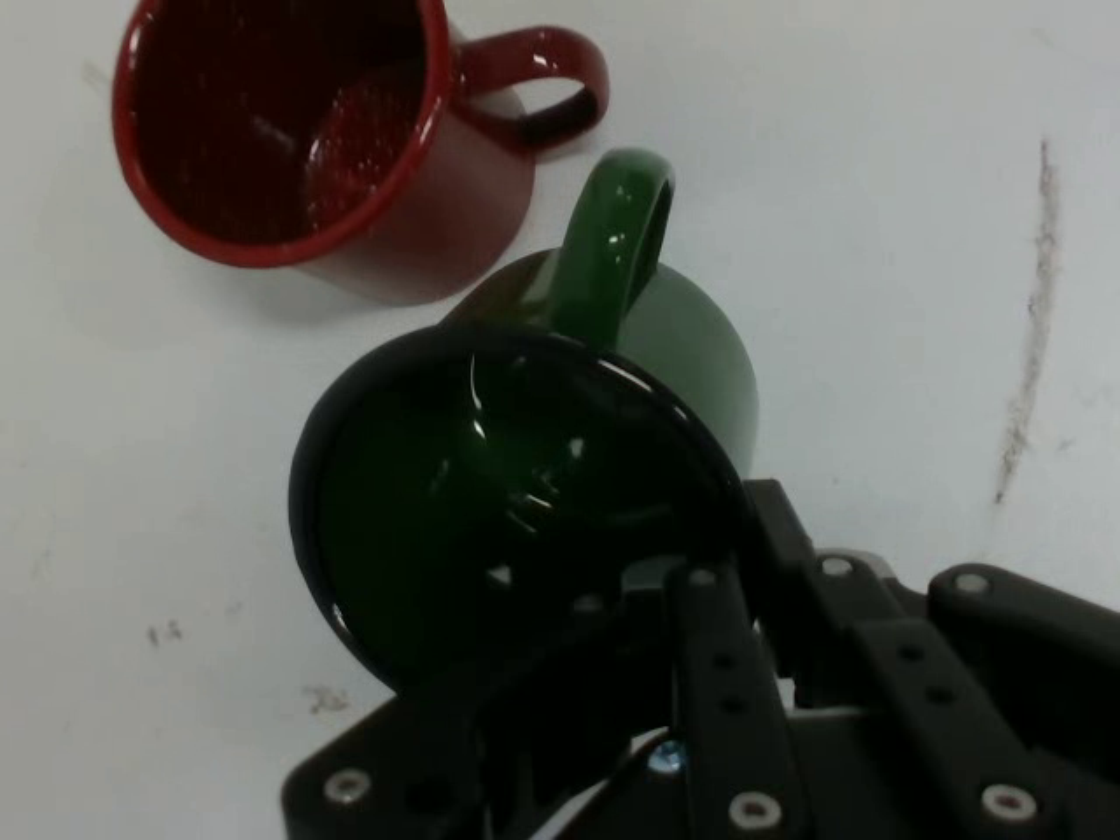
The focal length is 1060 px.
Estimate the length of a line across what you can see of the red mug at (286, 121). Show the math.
Actual size ≈ 12.6 cm
Endpoints: (115, 83), (533, 176)
Size in pixels = sqrt((533 - 115)^2 + (176 - 83)^2) = 428 px
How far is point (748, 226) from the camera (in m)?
0.332
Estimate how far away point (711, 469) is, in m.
0.174
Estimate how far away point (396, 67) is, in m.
0.366
